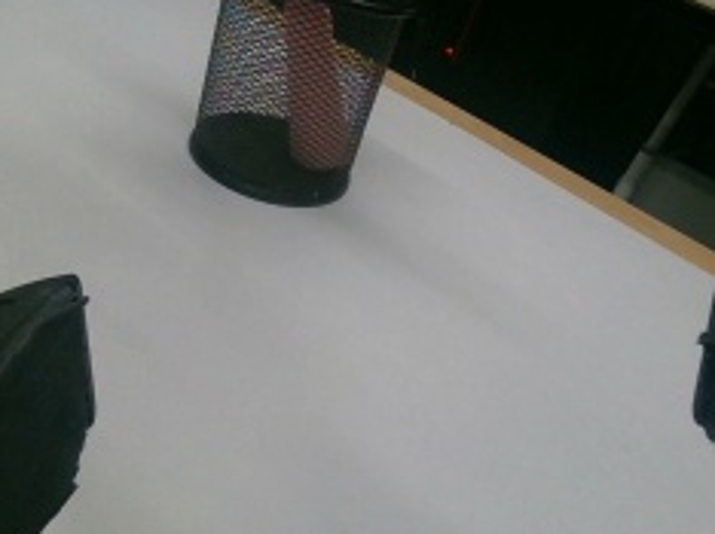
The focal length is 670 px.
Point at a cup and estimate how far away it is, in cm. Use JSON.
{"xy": [304, 35], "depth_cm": 26.8}
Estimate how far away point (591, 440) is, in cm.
24.4
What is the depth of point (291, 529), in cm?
17.8
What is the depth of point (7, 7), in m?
0.397
